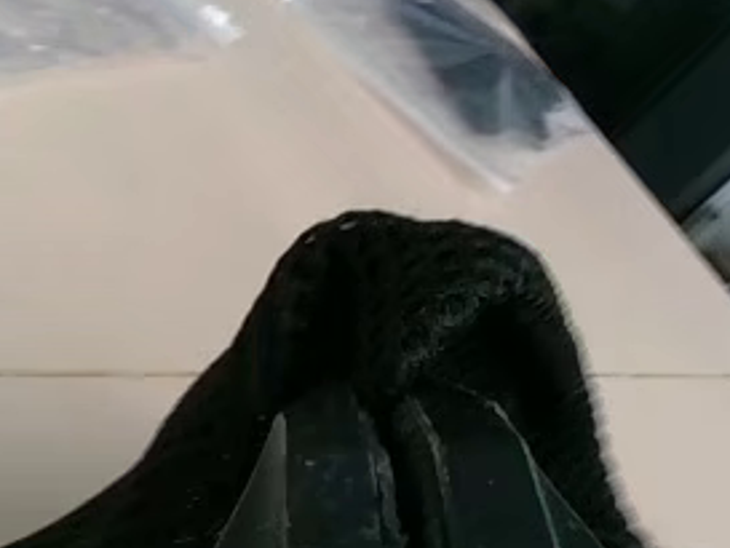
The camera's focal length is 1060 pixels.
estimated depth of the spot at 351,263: 10 centimeters
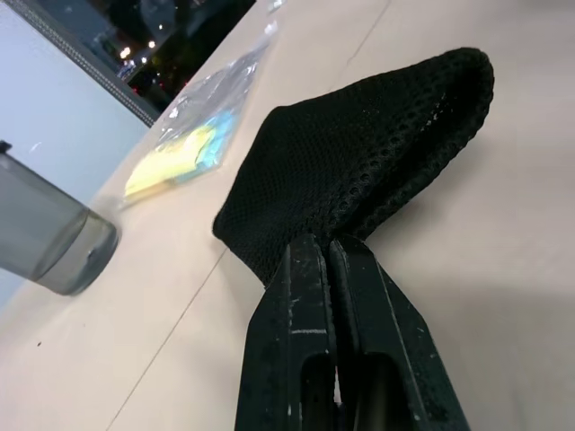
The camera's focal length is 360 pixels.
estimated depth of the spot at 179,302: 22 centimeters
